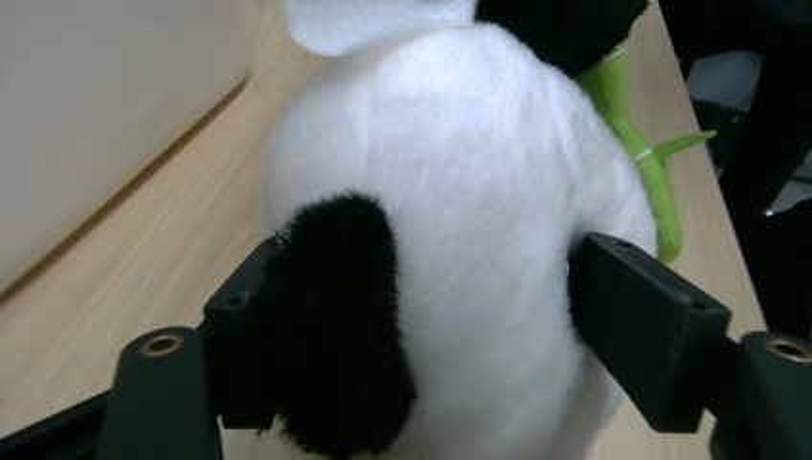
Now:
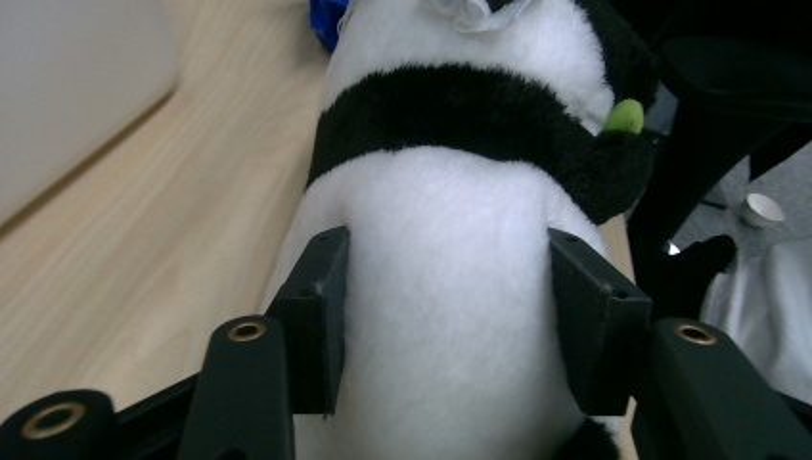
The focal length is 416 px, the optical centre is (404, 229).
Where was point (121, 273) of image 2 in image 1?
[210, 235]
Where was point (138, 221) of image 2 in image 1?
[222, 191]
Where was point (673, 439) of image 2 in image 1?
on the gripper
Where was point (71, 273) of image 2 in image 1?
[168, 237]
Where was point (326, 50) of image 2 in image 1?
hidden
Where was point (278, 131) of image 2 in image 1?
hidden
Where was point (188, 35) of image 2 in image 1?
[256, 35]
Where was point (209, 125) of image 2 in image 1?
[279, 107]
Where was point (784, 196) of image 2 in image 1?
out of view
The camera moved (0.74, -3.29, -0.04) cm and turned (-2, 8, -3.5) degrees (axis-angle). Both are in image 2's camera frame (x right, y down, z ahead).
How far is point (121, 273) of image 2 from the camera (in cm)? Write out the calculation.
Same point in image 1: (210, 235)
Lens distortion: small
Corrected for the turn = (210, 235) rotated by (2, -8, 3.5) degrees = (134, 206)
Parallax in y = 206 - 273 = -67 px
Pixels from centre = 206 - 229 = -23 px
Depth = (focal length × move down - pixels from centre × move ahead) / parallax = (416 × (-3.29) - (-23) × (-0.04)) / (-67) = (-1368.64 - 0.92) / (-67) = -1369.56 / (-67) = 20.4 cm
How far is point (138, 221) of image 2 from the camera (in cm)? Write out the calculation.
Same point in image 1: (222, 191)
Lens distortion: small
Corrected for the turn = (222, 191) rotated by (2, -8, 3.5) degrees = (150, 159)
Parallax in y = 159 - 221 = -62 px
Pixels from centre = 159 - 229 = -70 px
Depth = (focal length × move down - pixels from centre × move ahead) / parallax = (416 × (-3.29) - (-70) × (-0.04)) / (-62) = (-1368.64 - 2.8) / (-62) = -1371.44 / (-62) = 22.1 cm
